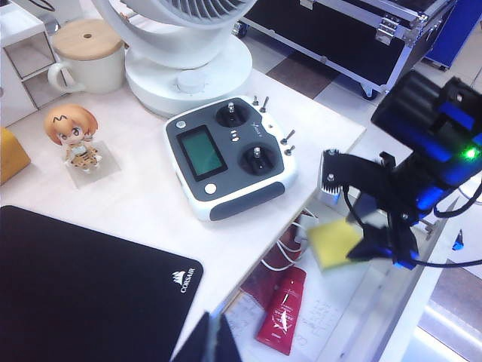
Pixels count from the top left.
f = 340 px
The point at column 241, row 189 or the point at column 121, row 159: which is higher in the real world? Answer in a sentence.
Of the point at column 241, row 189 and the point at column 121, row 159, the point at column 241, row 189 is higher.
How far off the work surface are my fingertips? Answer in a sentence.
To bring its tips level with the work surface, the hand must descend 28.9cm.
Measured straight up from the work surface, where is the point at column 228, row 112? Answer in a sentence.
Relative to the work surface, the height of the point at column 228, row 112 is 5.8cm.
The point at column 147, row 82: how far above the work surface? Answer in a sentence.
Measured up from the work surface, the point at column 147, row 82 is at 5.0cm.
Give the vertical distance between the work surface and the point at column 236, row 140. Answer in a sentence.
The point at column 236, row 140 is 5.6cm above the work surface.
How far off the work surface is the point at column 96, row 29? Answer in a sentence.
Relative to the work surface, the height of the point at column 96, row 29 is 8.0cm.
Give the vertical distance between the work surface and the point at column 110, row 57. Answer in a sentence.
The point at column 110, row 57 is 6.7cm above the work surface.
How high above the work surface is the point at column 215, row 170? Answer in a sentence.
Measured up from the work surface, the point at column 215, row 170 is at 4.9cm.
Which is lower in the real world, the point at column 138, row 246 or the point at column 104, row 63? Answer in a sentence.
The one that's lower is the point at column 138, row 246.
